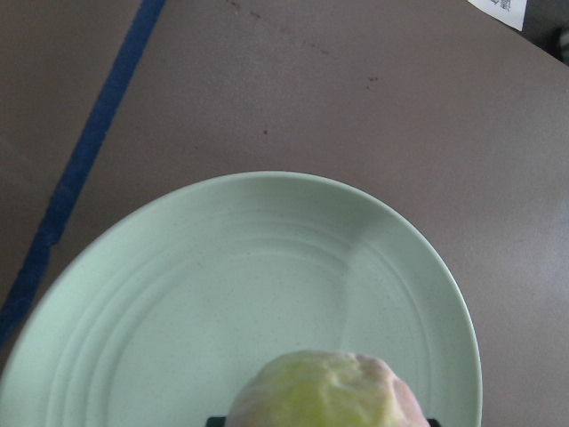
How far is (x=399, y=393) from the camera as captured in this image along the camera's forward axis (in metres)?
0.139

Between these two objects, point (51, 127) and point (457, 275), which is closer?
point (51, 127)

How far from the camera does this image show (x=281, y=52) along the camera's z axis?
0.741ft

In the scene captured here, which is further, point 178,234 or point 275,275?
point 275,275

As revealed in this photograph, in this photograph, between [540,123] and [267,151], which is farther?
[540,123]

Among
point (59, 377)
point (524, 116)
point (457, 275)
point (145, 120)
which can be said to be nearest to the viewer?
point (59, 377)

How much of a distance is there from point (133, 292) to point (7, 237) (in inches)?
2.35

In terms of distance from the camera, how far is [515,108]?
278 mm

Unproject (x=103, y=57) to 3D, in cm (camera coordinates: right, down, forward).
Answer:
(-8.7, -7.4, 19.7)

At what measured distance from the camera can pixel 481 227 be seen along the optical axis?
0.264 meters

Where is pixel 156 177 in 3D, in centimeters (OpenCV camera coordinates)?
(-6.3, -1.7, 20.2)

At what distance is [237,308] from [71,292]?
76 mm

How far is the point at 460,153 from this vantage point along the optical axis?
26.2cm

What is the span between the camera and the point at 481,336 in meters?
0.260

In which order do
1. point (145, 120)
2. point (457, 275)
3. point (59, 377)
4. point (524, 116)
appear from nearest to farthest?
point (59, 377) → point (145, 120) → point (457, 275) → point (524, 116)

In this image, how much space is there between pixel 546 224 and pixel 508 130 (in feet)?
0.232

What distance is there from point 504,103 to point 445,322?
154 millimetres

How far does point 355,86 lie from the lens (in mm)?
240

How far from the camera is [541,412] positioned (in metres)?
0.273

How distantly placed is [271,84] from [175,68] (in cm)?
5.1

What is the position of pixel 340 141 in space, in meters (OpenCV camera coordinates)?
(0.031, -0.040, 0.235)

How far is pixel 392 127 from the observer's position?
0.809 ft

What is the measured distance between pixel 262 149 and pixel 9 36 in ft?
0.415
